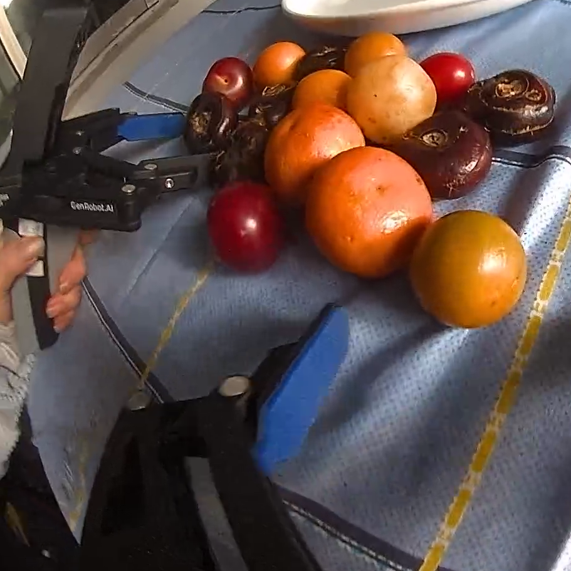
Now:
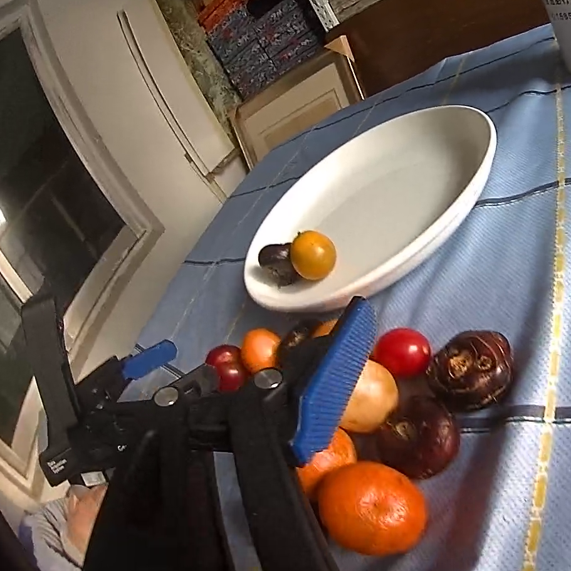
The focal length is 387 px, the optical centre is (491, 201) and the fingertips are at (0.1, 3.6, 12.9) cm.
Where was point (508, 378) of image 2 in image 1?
[551, 121]
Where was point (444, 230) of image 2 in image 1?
out of view
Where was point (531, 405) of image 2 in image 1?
out of view
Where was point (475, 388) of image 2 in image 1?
[519, 113]
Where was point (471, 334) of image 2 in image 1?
[524, 71]
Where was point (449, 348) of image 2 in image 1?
[498, 77]
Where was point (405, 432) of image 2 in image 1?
[433, 141]
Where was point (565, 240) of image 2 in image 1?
out of view
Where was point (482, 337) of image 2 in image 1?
[535, 76]
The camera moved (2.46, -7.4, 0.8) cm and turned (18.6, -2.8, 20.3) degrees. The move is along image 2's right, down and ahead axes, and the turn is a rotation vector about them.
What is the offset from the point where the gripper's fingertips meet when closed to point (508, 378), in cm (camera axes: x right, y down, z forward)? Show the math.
In image 1: (551, 121)
Lens distortion: too large to triangulate
Estimated depth ~ 16.8 cm
Right of the camera ~ 0.8 cm
Down from the camera ~ 8.3 cm
Offset = (right, down, depth) - fingertips = (0.8, 8.3, 16.8) - (0.1, 3.6, 12.9) = (0.7, 4.7, 3.9) cm
Between the fingers? no
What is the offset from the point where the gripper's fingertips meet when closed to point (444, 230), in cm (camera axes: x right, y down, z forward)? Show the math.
In image 1: out of view, so can't triangulate
Estimated depth ~ 23.5 cm
Right of the camera = (x - centre x) * depth / focal length = (444 - 491) * 23.5 / 387 = -2.9 cm
Down from the camera = (y - centre y) * depth / focal length = (230 - 201) * 23.5 / 387 = 1.8 cm
Offset = (right, down, depth) - fingertips = (-2.9, 1.8, 23.5) - (0.1, 3.6, 12.9) = (-3.0, -1.8, 10.6) cm
Between the fingers? no
